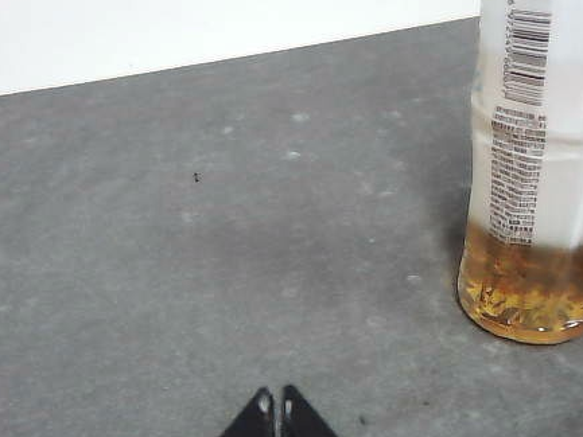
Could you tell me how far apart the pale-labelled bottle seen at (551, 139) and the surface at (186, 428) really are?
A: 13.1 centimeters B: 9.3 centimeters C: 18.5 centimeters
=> C
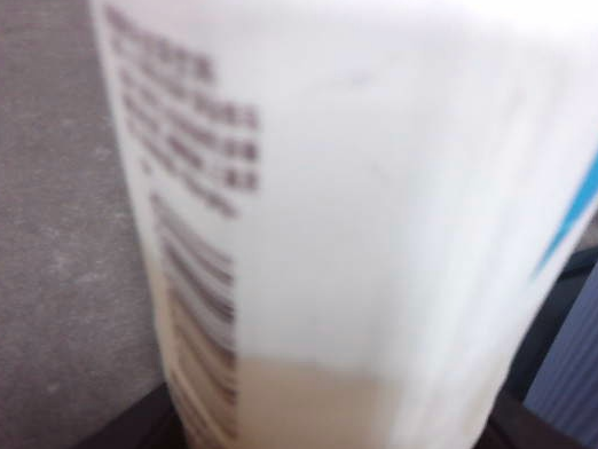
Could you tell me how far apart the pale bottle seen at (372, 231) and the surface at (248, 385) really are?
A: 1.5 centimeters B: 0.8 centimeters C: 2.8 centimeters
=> C
